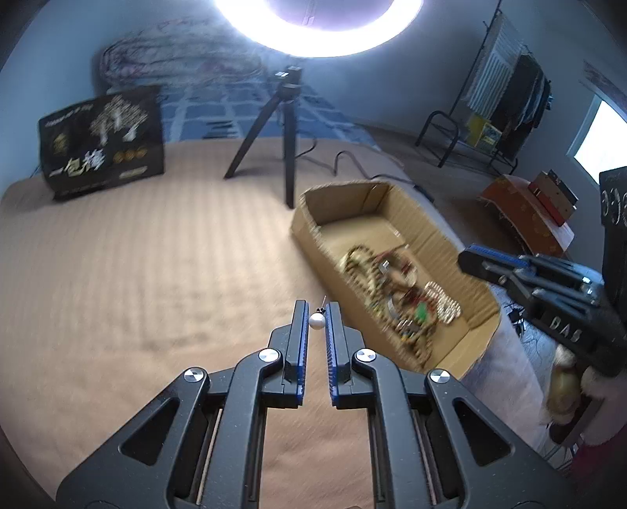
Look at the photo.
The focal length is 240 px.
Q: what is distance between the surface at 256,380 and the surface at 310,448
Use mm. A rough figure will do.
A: 164
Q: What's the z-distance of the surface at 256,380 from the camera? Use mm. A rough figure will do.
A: 65
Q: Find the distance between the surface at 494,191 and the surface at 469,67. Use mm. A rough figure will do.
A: 1306
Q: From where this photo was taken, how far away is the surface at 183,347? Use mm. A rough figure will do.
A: 188
